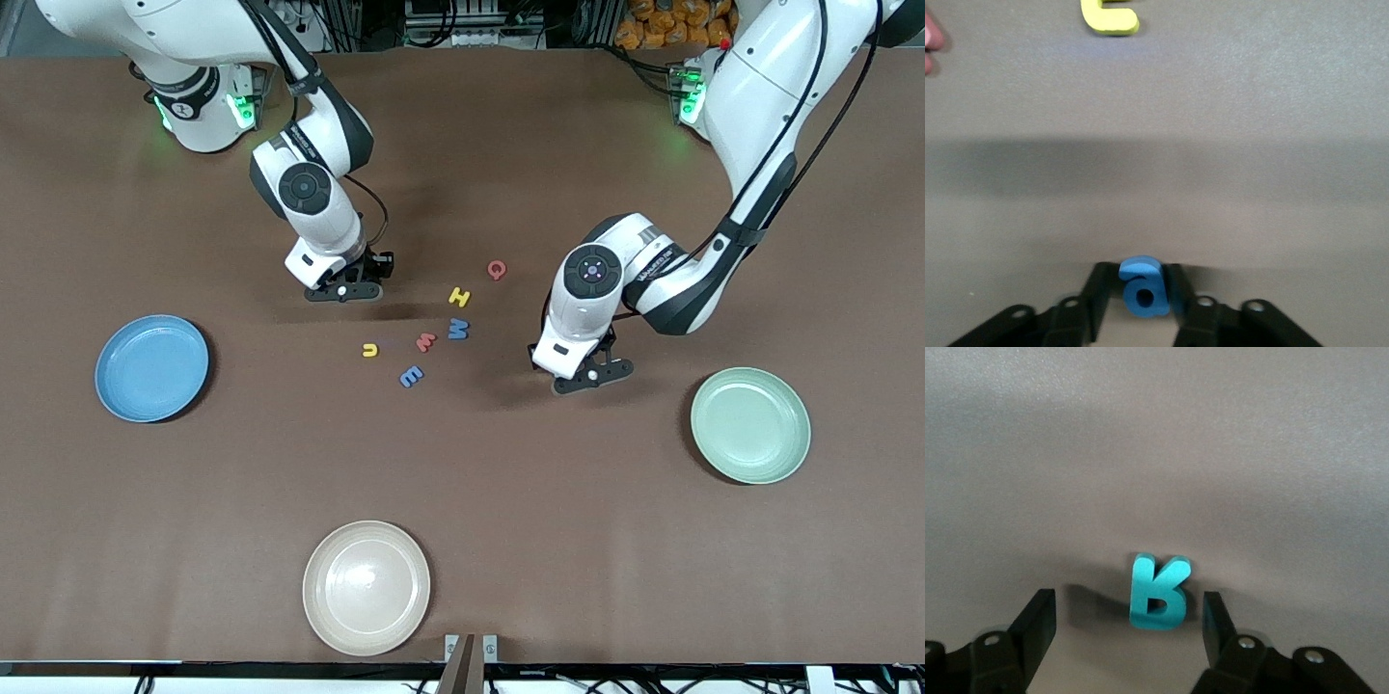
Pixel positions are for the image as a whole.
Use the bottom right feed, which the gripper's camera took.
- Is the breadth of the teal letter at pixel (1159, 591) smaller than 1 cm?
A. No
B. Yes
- A
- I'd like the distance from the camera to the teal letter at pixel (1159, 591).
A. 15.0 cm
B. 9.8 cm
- A
